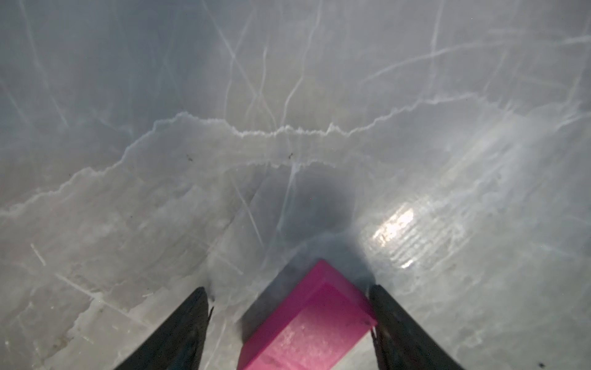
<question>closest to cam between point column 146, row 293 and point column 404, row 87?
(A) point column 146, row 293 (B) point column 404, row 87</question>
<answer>B</answer>
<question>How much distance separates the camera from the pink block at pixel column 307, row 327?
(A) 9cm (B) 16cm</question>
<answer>A</answer>
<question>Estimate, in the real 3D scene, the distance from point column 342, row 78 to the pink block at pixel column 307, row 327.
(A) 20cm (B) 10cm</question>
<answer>B</answer>
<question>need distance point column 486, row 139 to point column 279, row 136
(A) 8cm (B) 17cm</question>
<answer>A</answer>
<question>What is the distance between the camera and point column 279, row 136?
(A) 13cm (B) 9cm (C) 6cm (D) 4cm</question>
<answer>B</answer>
